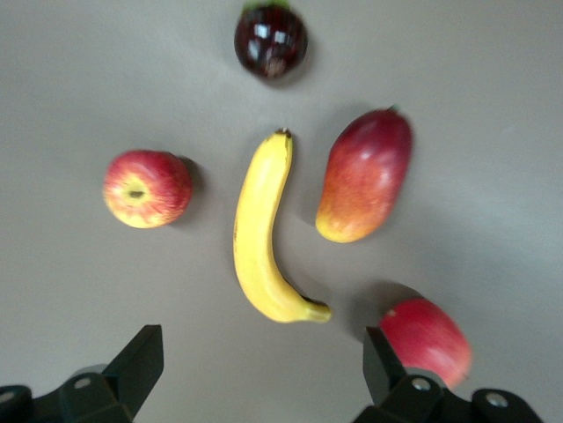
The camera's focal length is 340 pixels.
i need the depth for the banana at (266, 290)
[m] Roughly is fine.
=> About 0.32 m from the camera.
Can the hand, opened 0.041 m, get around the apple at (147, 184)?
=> nope
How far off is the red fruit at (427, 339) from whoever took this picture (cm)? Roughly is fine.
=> Maybe 28 cm.
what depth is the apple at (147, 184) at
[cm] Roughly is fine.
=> Roughly 28 cm from the viewpoint.
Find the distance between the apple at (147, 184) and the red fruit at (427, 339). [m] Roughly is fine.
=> Estimated: 0.27 m.
